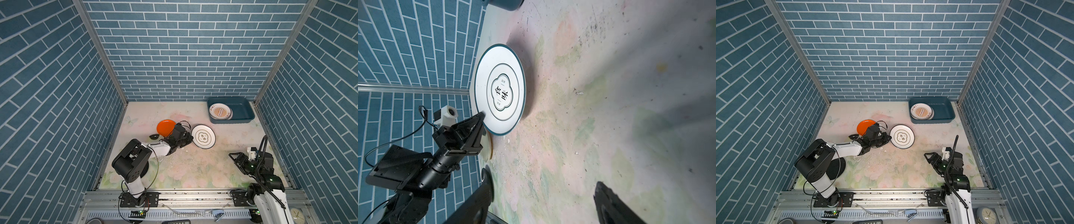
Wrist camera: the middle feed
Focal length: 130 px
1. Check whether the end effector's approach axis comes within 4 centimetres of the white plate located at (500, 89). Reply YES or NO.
NO
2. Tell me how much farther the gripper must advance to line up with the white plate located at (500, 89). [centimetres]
21.3
